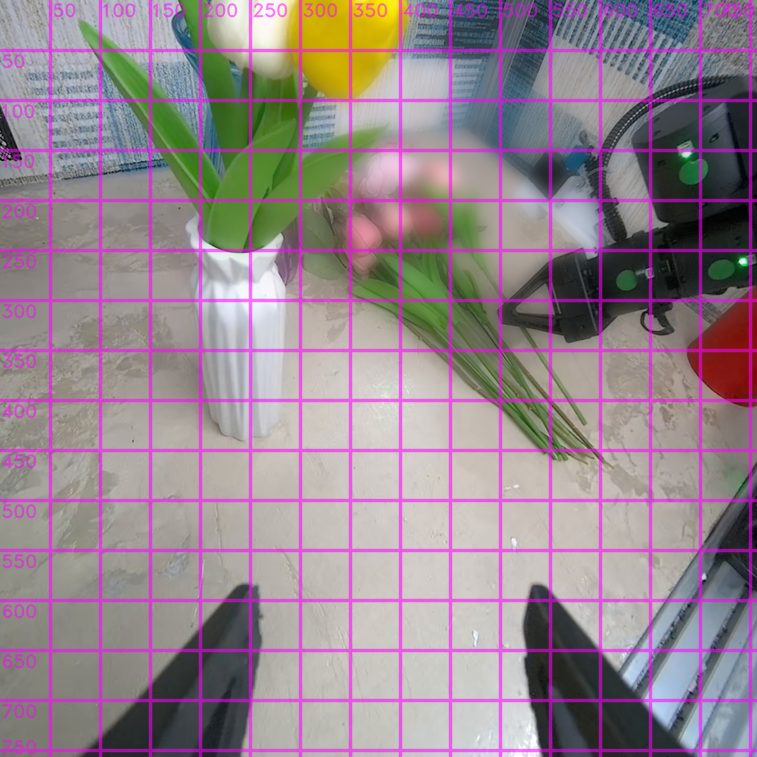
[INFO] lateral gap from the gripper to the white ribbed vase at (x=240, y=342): left: 10 centimeters
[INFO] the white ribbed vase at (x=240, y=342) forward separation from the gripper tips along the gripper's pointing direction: 19 centimeters
